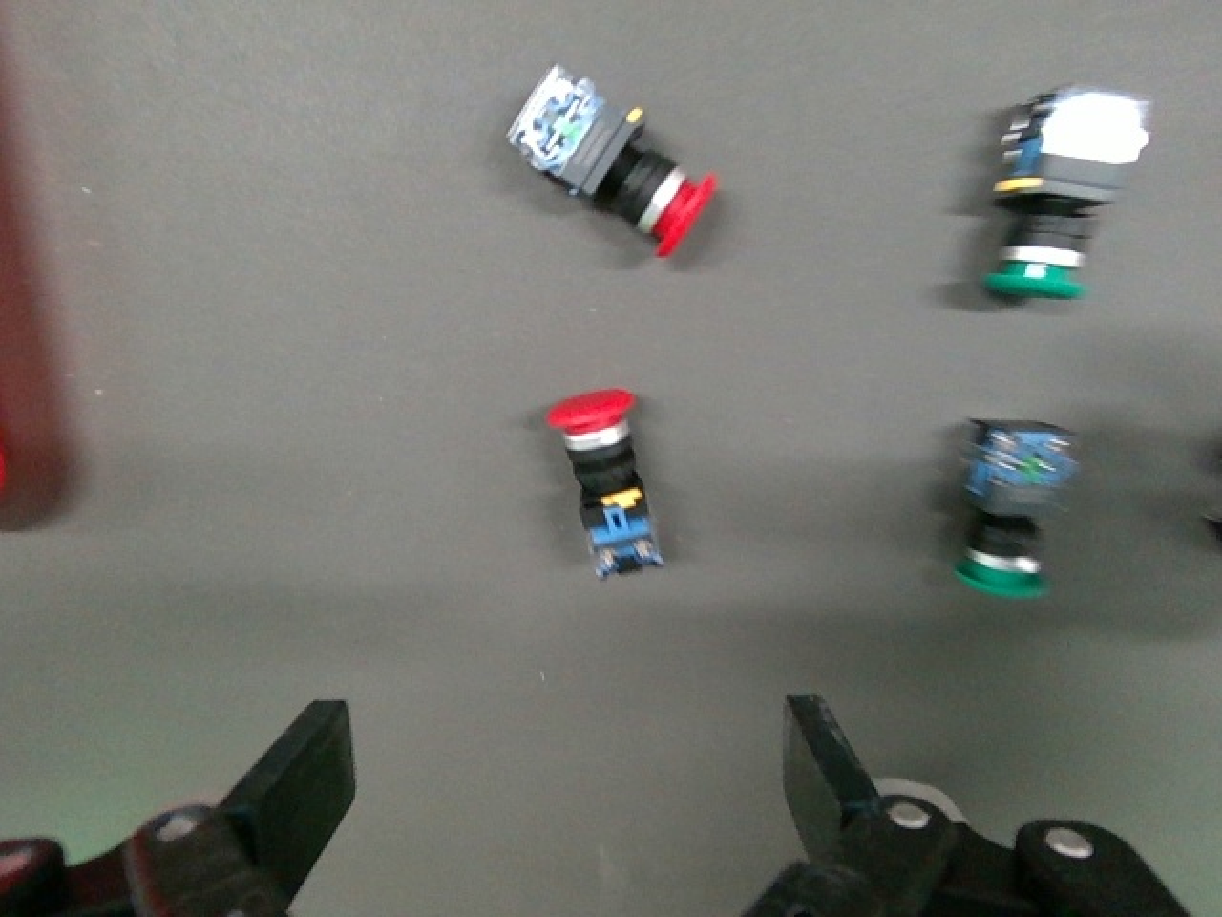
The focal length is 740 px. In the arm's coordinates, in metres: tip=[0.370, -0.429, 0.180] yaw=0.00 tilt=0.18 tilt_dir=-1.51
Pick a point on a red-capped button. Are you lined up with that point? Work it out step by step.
Red-capped button: at (606, 480)
Going straight down, the gripper lands at: (587, 512)
Gap right in the image ≈ 0.008 m
Gap up in the image ≈ 0.014 m
Image right, in the arm's axes = (cos(yaw), sin(yaw)) = (cos(0.00), sin(0.00)) = (1.000, 0.000)
Image up, in the arm's axes = (-sin(yaw), cos(yaw)) = (0.000, 1.000)
Move = gap right × image right + gap up × image up = 0.008 × (1.000, 0.000) + 0.014 × (0.000, 1.000) = (0.008, 0.014) m
Goal = tip + move = (0.370, -0.429) + (0.008, 0.014) = (0.378, -0.415) m
Length of the move = √(0.008² + 0.014²) = 0.016 m
Lined up (within 0.02 m)? 0.016 < 0.02, so yes
